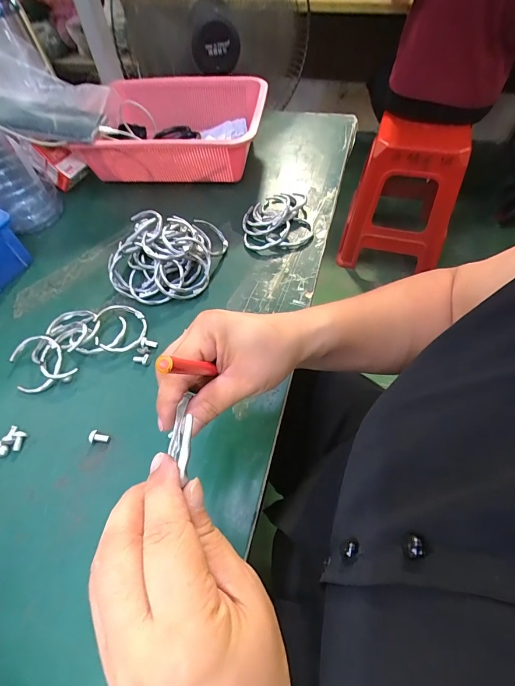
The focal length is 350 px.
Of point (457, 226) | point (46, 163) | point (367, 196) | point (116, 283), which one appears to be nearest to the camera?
point (116, 283)

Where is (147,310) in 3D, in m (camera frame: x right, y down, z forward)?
(-0.133, -0.039, 0.417)

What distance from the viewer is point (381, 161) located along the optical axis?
3.762ft

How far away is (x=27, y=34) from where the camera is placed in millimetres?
523

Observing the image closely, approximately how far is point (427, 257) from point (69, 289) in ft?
4.468

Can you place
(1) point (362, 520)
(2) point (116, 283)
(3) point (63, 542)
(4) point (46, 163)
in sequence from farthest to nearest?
1. (4) point (46, 163)
2. (2) point (116, 283)
3. (3) point (63, 542)
4. (1) point (362, 520)

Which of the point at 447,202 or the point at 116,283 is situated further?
the point at 447,202

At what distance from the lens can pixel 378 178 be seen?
3.947 ft

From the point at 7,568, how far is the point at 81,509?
0.208 ft

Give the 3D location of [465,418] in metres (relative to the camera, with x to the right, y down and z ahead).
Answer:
(0.105, 0.038, 0.174)

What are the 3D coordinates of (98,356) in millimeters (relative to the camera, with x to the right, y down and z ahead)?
(-177, 15, 387)

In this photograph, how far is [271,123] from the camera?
2.069ft

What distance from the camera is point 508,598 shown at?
122 millimetres

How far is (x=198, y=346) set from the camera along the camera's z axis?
22.1cm

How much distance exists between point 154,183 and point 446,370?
52.6cm

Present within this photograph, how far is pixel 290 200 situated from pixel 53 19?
1.651 meters

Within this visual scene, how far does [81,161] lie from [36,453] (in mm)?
451

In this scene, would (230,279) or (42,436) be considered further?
(230,279)

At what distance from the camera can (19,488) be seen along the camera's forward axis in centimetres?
31.1

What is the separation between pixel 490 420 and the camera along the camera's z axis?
0.163m

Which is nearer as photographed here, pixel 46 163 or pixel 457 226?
pixel 46 163

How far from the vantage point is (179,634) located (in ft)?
0.391

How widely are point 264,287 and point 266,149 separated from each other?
32.7 cm
